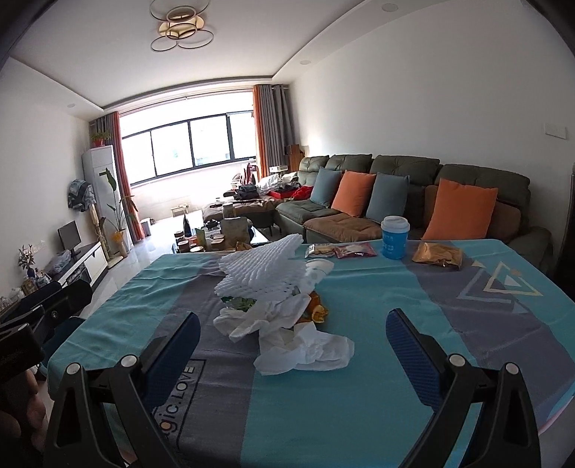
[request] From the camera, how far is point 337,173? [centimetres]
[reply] approximately 224.3 cm
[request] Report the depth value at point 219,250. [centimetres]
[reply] approximately 117.2 cm
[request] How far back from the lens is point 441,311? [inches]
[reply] approximately 9.9 in
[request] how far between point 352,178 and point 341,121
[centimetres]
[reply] approximately 114.5 cm
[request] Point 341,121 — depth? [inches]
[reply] approximately 101.7 in
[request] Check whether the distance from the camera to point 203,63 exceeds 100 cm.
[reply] yes
